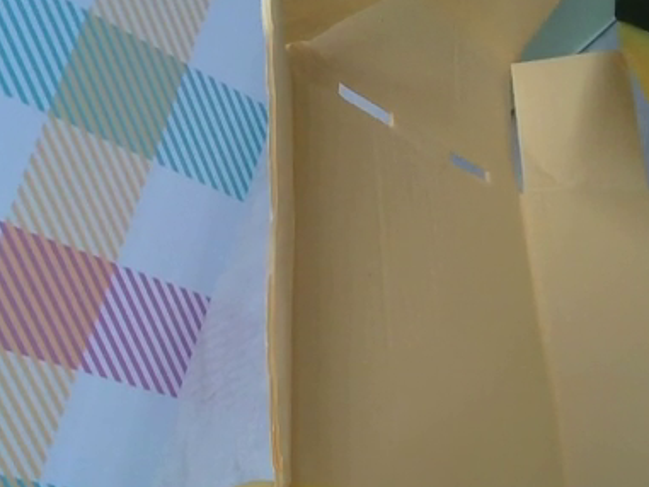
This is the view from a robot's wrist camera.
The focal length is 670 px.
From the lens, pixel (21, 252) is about 18.9 in away.
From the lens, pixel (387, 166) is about 6.4 in away.
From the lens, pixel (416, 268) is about 6.2 in away.
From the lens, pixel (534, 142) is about 8.5 in away.
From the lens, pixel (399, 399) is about 5.5 in away.
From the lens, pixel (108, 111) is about 20.3 in away.
